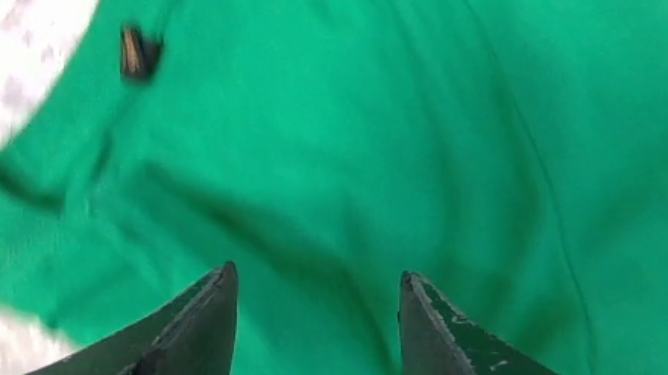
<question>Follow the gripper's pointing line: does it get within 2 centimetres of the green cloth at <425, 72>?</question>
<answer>No.</answer>
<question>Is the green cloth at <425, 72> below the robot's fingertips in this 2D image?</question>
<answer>No.</answer>
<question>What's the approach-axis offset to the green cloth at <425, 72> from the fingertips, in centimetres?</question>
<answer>7.7 centimetres.</answer>
